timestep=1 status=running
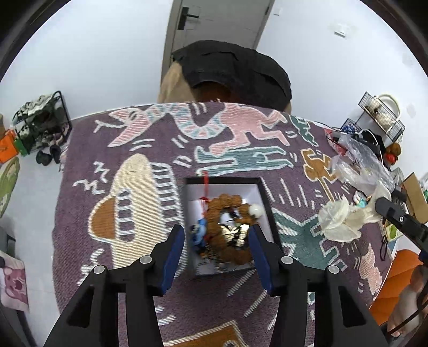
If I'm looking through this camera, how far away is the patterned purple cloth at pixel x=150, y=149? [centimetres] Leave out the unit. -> 28.1
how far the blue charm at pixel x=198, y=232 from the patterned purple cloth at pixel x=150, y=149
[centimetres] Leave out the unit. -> 18.4
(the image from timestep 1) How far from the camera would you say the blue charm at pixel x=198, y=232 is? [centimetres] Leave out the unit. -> 18.4
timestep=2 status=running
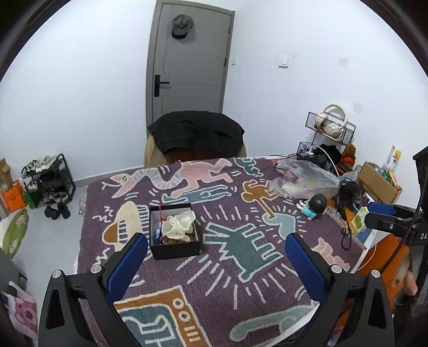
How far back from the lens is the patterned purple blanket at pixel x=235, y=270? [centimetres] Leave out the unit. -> 32.6
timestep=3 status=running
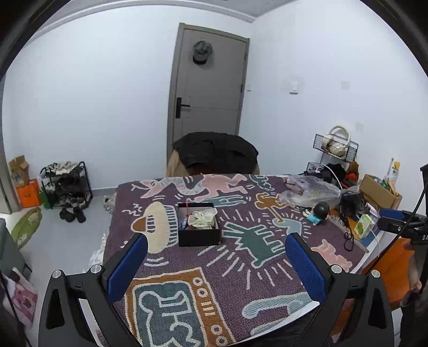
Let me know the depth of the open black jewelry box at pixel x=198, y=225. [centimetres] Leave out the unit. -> 40.1
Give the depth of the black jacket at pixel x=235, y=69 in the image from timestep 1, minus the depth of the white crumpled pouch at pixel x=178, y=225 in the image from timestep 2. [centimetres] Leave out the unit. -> 13.7
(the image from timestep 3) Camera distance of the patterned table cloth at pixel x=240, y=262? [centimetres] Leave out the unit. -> 36.9
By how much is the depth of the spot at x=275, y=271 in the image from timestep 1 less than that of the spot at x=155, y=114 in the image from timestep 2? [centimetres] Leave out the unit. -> 146.1
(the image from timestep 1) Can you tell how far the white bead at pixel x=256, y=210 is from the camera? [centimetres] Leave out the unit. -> 20.6
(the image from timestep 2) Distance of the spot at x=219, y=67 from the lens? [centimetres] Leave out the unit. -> 149.9
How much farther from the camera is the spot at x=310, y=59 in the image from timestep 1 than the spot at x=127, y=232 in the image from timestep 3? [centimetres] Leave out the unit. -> 36.4
